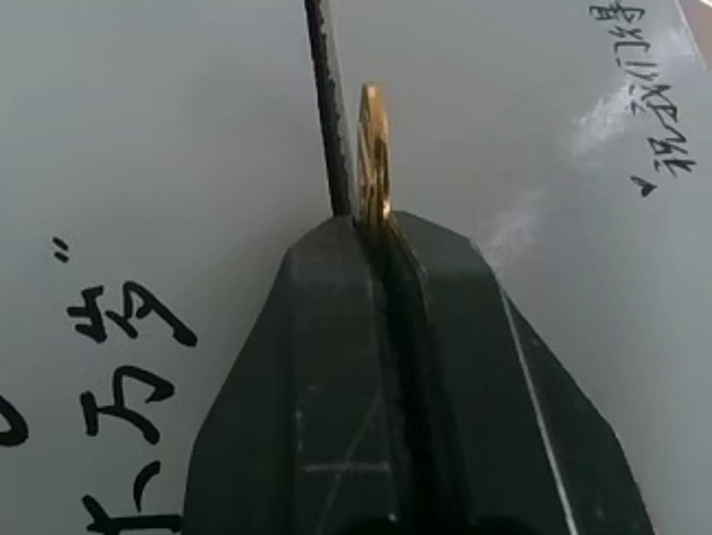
Check: pixel x=231, y=426 nearer than 4 cm to camera? No
How distant is pixel x=5, y=308 from the gold coin near x=375, y=156? Tell me briefly. 4 cm or so.
From where this photo was taken, how far away is the gold coin near x=375, y=156? Tell me briefly. It's 10 cm away.
From the camera, how far is pixel x=577, y=277? Tell me briefly. 11 cm.
What's the difference between how far pixel x=281, y=117 is and how far pixel x=540, y=358 is from the camera? Tell me briefly. About 4 cm.
Estimate depth: pixel x=697, y=492. Tell me briefly. Its depth is about 10 cm.
